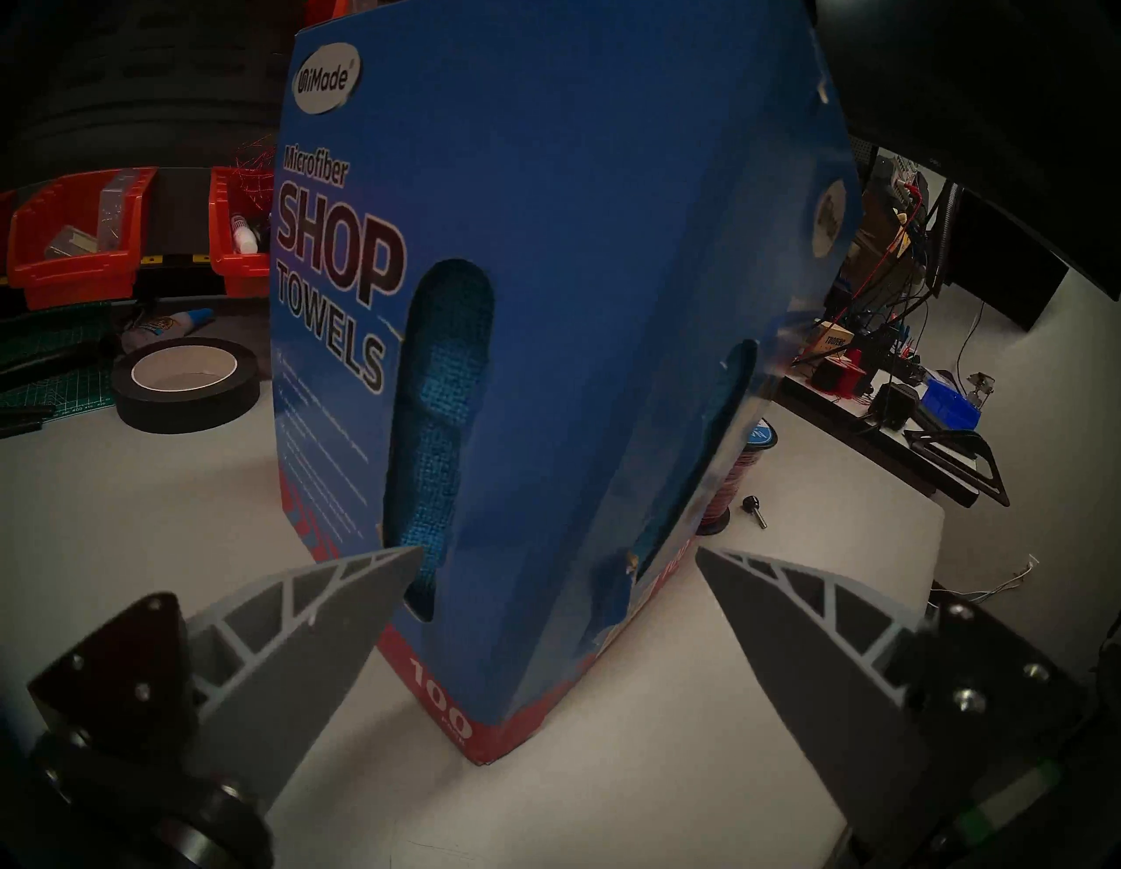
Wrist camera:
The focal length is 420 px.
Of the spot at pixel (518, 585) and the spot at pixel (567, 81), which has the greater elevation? the spot at pixel (567, 81)
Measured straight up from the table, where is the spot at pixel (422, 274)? approximately 17.3 cm
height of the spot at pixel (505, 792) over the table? approximately 0.0 cm
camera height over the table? approximately 19.7 cm
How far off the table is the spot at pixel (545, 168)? approximately 20.0 cm
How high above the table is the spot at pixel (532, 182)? approximately 19.7 cm
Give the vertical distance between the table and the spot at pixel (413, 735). approximately 0.0 cm
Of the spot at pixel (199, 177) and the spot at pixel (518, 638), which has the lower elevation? the spot at pixel (518, 638)
